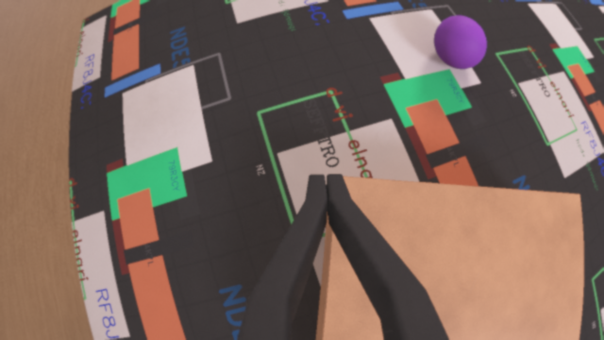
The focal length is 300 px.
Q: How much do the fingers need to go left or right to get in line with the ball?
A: Right by 16.4 cm.
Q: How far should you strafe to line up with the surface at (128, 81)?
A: Left by 23.9 cm.
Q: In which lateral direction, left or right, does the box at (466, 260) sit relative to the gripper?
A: Right.
